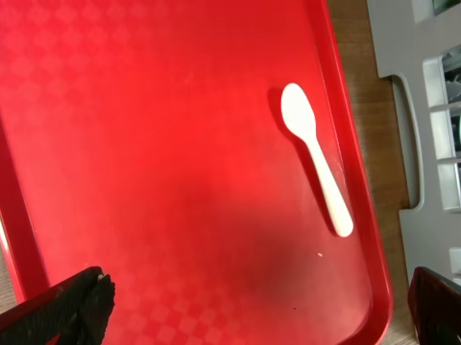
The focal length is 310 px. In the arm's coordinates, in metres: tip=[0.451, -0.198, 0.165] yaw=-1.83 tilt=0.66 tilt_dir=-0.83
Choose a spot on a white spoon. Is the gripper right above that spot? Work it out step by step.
White spoon: pixel (297, 113)
Where the gripper would land: (175, 231)
Offset right in the picture ≈ 0.107 m
Offset up in the picture ≈ 0.108 m
Picture right, in the arm's axes = (cos(yaw), sin(yaw)) = (cos(-1.83), sin(-1.83)) = (-0.256, -0.967)
Picture up, in the arm's axes = (-sin(yaw), cos(yaw)) = (0.967, -0.256)
Move = offset right × picture right + offset up × picture up = 0.107 × (-0.256, -0.967) + 0.108 × (0.967, -0.256) = (0.077, -0.131) m
New position = tip + move = (0.451, -0.198) + (0.077, -0.131) = (0.528, -0.329) m
Length of the move = √(0.077² + (-0.131)²) = 0.152 m
Lined up (within 0.02 m)? 0.152 ≥ 0.02, so no
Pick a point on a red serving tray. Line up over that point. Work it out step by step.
Red serving tray: pixel (150, 180)
Where the gripper would land: (175, 231)
Offset right in the picture ≈ -0.021 m
Offset up in the picture ≈ 0.041 m
Picture right, in the arm's axes = (cos(yaw), sin(yaw)) = (cos(-1.83), sin(-1.83)) = (-0.256, -0.967)
Picture up, in the arm's axes = (-sin(yaw), cos(yaw)) = (0.967, -0.256)
Move = offset right × picture right + offset up × picture up = -0.021 × (-0.256, -0.967) + 0.041 × (0.967, -0.256) = (0.045, 0.010) m
New position = tip + move = (0.451, -0.198) + (0.045, 0.010) = (0.496, -0.188) m
Length of the move = √(0.045² + 0.010²) = 0.046 m
Lined up already (within 0.02 m)? 0.046 ≥ 0.02, so no
